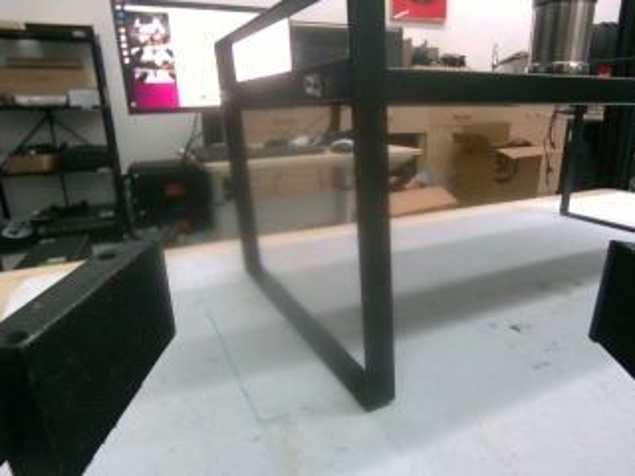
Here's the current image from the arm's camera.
Check whether the distance from the camera to the spot at pixel (x=316, y=421) exceeds 0.34 m.
no
Which is farther away in this picture, the spot at pixel (x=614, y=139) or the spot at pixel (x=568, y=449)?
the spot at pixel (x=614, y=139)
Please tell me whether the spot at pixel (x=14, y=54) or the spot at pixel (x=423, y=330) is farther from the camera.
the spot at pixel (x=14, y=54)
If I'm looking through this camera, how far away is the spot at pixel (x=110, y=217)?
around 2.59 m
